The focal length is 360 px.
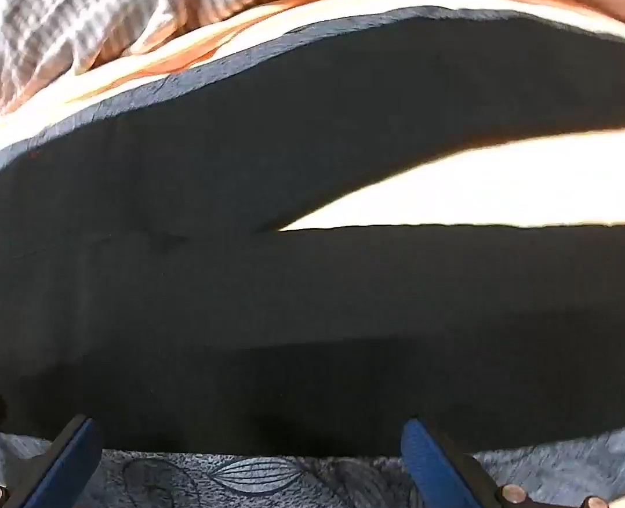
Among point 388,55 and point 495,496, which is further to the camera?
point 388,55

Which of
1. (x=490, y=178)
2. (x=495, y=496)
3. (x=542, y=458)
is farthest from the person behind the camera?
(x=490, y=178)

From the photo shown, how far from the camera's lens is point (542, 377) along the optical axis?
152 millimetres

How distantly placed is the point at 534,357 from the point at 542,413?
30mm

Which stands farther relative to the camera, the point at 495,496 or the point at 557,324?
the point at 557,324

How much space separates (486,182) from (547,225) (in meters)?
0.045

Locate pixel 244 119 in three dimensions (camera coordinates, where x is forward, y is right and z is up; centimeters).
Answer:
(19.5, -3.6, 7.9)

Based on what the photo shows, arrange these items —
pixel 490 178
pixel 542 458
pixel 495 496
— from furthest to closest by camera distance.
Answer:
pixel 490 178 > pixel 542 458 > pixel 495 496

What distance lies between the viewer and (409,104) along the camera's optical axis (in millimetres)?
191

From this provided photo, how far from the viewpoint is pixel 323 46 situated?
0.671 feet

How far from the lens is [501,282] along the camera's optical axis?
0.169 m

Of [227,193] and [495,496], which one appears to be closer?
[495,496]

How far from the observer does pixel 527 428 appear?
0.474 feet

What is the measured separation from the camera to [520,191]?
0.615 ft

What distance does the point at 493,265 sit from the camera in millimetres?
170

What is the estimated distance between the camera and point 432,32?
203mm

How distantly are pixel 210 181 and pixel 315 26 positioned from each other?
13.5cm

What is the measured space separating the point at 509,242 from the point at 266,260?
13.1 cm

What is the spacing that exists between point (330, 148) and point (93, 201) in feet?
0.486

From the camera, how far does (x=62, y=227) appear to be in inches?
7.64

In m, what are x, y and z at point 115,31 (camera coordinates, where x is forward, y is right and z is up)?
(0.241, -0.160, 0.212)

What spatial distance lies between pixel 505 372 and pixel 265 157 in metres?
0.167

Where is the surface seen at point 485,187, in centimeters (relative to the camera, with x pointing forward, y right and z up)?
(18.9, 10.1, 4.1)
